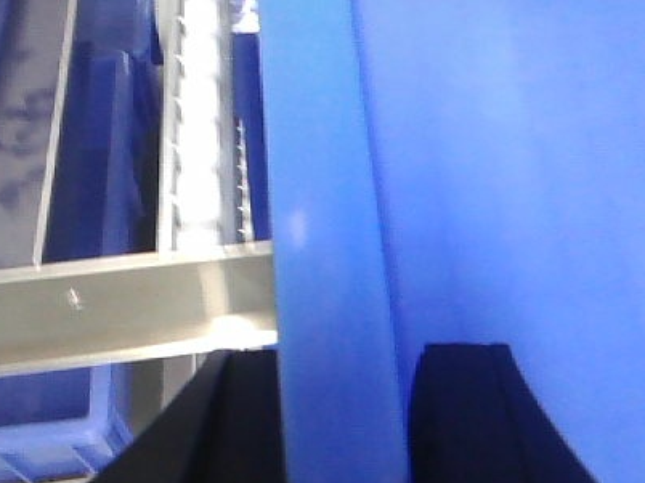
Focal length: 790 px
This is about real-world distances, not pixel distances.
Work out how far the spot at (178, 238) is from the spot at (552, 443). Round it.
Around 30 centimeters, point to point.
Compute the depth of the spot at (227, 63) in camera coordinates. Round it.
44 centimeters from the camera.
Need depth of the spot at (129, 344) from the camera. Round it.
Close to 38 centimeters.
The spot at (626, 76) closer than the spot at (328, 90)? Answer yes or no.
no
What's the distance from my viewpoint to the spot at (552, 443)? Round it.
Somewhere near 9 centimeters.
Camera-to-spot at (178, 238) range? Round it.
38 centimeters or so.
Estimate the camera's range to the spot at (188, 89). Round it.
It's about 42 centimeters away.
